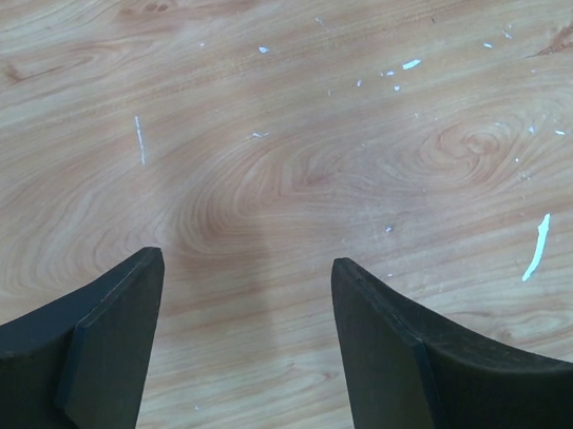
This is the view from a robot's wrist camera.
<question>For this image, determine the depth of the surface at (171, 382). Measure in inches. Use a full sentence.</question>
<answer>In camera coordinates, the surface at (171, 382) has a depth of 8.3 inches.</answer>
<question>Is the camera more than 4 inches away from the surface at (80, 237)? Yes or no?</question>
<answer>Yes</answer>
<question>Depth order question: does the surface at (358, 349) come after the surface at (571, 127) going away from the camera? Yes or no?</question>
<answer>No</answer>
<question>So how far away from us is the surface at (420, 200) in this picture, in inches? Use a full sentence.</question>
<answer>The surface at (420, 200) appears at a camera distance of 8.7 inches.</answer>
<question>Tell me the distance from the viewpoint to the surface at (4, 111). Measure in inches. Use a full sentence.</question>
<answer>The image puts the surface at (4, 111) at a depth of 7.8 inches.</answer>
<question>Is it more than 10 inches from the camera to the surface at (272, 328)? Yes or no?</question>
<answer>No</answer>
